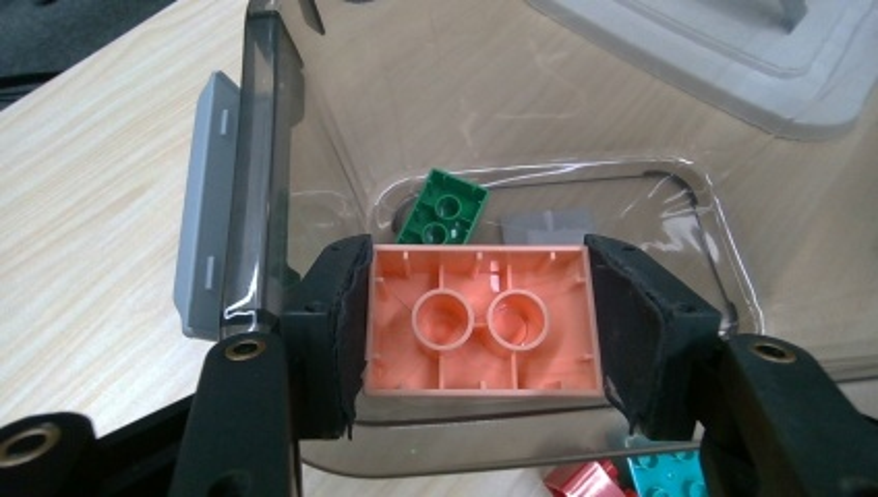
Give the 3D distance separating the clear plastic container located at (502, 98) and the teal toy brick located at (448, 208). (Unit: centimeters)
10.0

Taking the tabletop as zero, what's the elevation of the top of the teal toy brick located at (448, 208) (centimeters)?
3.2

